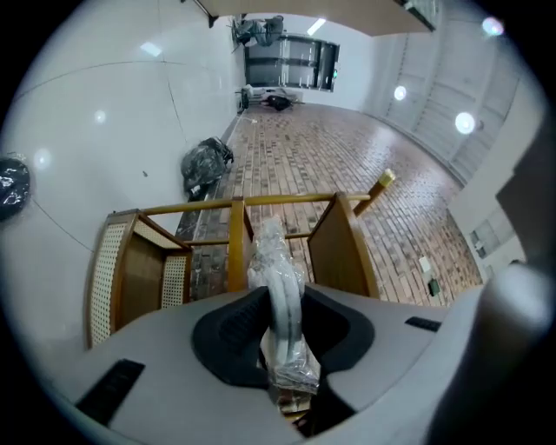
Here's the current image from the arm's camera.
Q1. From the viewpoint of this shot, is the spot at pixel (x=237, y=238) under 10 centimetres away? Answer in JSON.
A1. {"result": false}

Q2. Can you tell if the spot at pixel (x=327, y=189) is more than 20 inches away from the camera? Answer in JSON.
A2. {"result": true}

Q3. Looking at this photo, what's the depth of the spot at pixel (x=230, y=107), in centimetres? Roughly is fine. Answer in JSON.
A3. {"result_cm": 169}

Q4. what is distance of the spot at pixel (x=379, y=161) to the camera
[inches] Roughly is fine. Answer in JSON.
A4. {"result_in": 47}

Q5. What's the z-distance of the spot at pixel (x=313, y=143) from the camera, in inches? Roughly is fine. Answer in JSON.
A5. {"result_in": 51}

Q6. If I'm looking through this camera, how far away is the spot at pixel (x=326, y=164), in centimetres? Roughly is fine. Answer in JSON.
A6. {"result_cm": 104}

